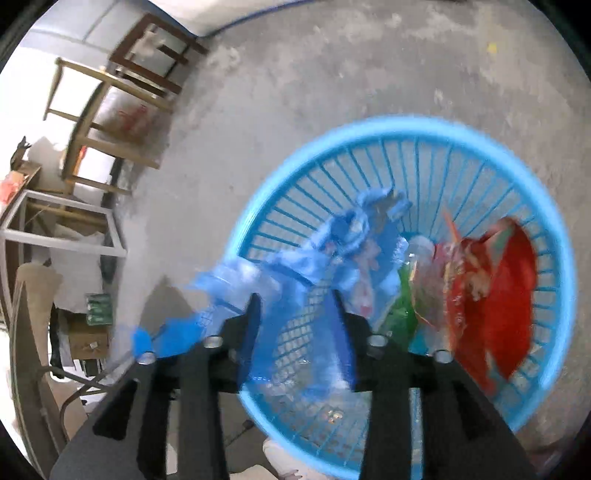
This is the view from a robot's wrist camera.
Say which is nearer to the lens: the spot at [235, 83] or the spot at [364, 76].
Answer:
the spot at [364, 76]
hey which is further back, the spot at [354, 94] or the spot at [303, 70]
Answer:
the spot at [303, 70]
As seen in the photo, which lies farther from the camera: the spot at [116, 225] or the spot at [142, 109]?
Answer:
the spot at [116, 225]
